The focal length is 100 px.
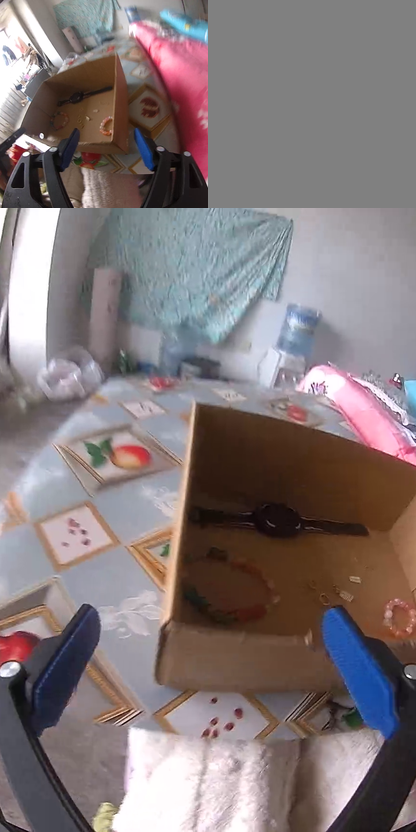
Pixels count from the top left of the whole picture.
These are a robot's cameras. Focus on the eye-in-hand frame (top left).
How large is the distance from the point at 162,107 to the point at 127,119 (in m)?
0.095

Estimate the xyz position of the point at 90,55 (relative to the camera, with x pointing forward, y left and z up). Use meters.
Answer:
(0.557, 0.088, 0.302)

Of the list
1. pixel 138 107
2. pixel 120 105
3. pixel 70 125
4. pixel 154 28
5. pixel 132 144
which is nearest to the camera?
pixel 120 105

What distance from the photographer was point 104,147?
0.132 m

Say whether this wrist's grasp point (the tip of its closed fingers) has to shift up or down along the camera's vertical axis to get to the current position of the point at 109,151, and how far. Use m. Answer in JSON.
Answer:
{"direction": "down", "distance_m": 0.046}

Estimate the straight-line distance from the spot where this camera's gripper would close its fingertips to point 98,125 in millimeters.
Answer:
119

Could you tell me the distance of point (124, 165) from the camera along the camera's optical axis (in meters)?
0.169

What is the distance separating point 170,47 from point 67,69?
1.282 ft

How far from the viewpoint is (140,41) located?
48.5 cm

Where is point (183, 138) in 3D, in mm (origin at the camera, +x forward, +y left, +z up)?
(175, -197, -86)

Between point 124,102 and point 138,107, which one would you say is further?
point 138,107

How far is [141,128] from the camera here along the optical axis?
0.665 feet

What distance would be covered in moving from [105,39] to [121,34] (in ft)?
1.412

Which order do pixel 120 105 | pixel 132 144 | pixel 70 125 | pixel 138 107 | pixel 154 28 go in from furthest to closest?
1. pixel 154 28
2. pixel 70 125
3. pixel 138 107
4. pixel 132 144
5. pixel 120 105

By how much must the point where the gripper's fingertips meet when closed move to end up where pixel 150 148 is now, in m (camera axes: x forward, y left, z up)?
(-0.056, -0.034, -0.001)

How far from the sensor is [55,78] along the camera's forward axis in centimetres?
28.9

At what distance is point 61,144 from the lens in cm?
8.0

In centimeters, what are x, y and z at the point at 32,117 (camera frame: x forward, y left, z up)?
(25.0, 22.6, -4.1)

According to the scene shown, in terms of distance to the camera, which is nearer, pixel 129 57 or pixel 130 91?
pixel 130 91

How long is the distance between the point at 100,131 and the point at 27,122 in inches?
8.76

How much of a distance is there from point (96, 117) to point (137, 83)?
15.4 cm

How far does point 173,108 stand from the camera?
0.236m

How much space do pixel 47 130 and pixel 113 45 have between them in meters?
0.578

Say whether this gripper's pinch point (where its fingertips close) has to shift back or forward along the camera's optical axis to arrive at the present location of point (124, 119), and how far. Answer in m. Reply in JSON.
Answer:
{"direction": "forward", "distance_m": 0.045}

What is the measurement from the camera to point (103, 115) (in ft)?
0.841

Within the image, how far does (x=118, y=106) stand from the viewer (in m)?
0.143

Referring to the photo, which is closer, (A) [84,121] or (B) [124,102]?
(B) [124,102]
